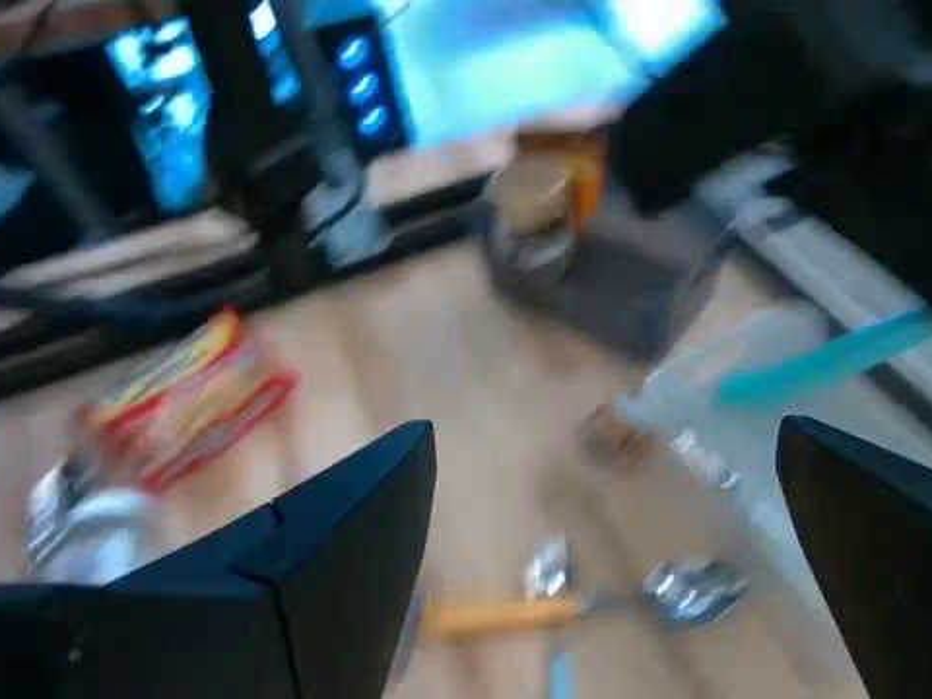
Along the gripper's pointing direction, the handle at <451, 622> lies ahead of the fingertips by 19.8 cm.
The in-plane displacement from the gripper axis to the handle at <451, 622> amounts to 7.7 cm left and 22.9 cm down.
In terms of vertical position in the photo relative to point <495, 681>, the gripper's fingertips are further up.
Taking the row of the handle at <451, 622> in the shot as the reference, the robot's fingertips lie above it.
